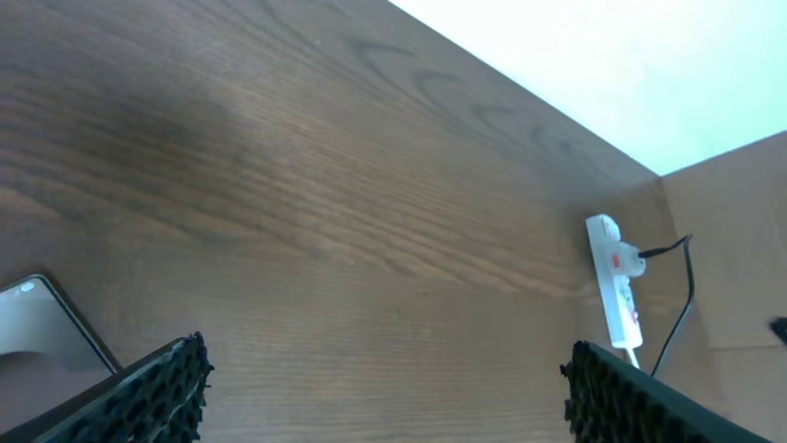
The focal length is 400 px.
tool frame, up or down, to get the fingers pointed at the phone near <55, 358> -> down
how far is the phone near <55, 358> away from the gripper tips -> 21.4 centimeters
